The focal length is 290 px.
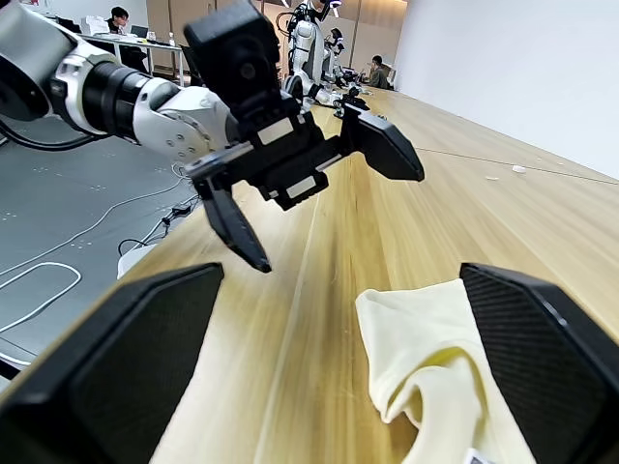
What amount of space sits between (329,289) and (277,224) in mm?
120

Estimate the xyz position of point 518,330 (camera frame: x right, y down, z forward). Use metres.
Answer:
(0.047, 0.019, 0.068)

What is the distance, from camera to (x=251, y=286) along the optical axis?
9.66 inches

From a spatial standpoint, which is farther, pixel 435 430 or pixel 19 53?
pixel 19 53

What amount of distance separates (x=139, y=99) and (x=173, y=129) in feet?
0.111

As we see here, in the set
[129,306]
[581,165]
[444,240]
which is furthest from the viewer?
[581,165]

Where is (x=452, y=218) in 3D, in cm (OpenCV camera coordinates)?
(19.0, -4.0, 40.7)

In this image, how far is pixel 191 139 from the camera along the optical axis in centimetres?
24.7

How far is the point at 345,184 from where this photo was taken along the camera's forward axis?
1.580 ft

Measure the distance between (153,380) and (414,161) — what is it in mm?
164

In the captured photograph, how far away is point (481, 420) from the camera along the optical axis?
162mm

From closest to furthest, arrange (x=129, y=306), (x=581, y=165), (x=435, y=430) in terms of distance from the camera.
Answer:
(x=129, y=306)
(x=435, y=430)
(x=581, y=165)

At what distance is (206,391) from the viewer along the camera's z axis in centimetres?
16.7

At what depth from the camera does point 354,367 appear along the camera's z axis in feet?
0.629

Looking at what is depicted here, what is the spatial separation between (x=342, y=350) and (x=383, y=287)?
82mm

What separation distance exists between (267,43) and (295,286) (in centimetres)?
17.2

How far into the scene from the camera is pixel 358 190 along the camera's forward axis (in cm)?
46.2

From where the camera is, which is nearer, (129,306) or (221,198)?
(129,306)

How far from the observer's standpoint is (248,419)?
159mm

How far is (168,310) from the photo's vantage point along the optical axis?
2.71 inches

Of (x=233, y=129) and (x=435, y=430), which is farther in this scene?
(x=233, y=129)

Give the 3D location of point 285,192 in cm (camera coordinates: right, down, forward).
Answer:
(-2.1, -4.0, 21.4)

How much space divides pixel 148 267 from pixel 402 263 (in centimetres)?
23.9
